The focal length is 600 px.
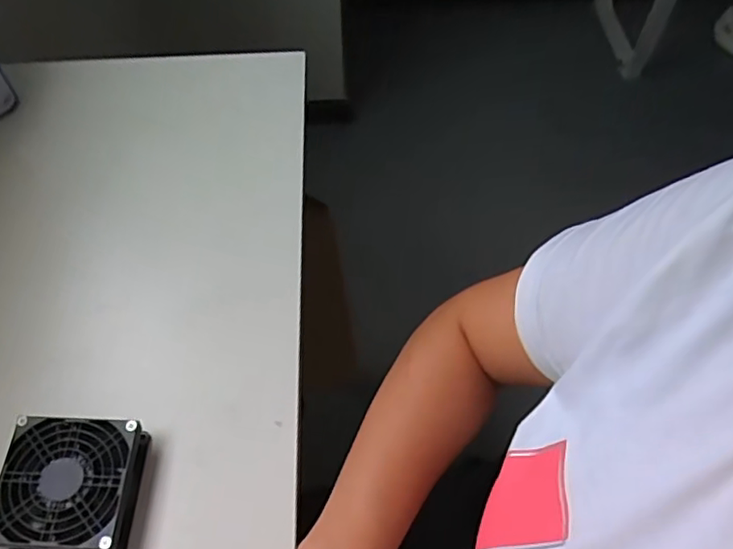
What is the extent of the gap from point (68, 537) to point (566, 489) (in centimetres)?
31.9

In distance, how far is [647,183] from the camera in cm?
229.0

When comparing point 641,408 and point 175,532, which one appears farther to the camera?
point 175,532

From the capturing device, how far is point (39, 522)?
1.247 ft

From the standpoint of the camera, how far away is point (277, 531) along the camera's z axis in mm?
412

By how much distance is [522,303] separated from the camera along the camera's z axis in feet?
1.210

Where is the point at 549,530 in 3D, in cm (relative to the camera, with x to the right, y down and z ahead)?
(8.9, 12.6, 28.6)

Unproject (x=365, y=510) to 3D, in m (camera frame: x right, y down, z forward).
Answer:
(-0.001, 0.158, 0.382)

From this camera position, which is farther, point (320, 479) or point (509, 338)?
point (320, 479)

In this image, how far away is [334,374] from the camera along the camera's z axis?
762 millimetres

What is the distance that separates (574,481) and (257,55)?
588mm

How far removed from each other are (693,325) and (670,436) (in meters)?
0.048

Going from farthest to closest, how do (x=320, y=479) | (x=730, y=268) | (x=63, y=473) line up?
(x=320, y=479), (x=63, y=473), (x=730, y=268)

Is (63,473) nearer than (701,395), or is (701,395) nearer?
(701,395)

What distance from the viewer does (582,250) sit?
343 mm

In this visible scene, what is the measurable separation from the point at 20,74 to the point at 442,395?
0.587 metres

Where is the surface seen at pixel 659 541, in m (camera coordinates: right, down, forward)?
(0.118, 0.109, 0.240)

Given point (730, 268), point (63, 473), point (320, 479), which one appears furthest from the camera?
point (320, 479)

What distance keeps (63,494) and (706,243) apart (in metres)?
0.410

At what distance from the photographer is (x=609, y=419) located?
0.936 ft

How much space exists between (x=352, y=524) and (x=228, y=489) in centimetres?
10.6

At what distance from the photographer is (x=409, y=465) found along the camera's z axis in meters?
0.393

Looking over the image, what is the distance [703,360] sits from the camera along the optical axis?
0.253 m
